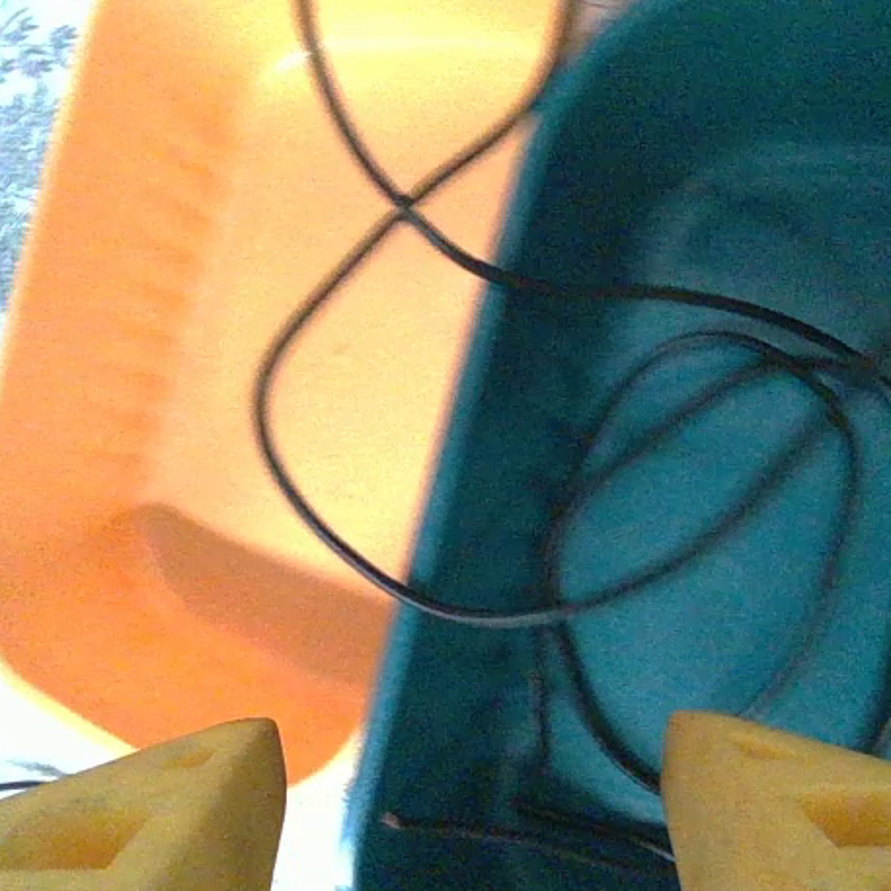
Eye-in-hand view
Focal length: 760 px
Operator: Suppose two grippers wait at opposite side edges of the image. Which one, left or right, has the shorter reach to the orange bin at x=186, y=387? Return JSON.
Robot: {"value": "left"}
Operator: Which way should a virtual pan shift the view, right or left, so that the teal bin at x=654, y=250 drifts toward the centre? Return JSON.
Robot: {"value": "right"}
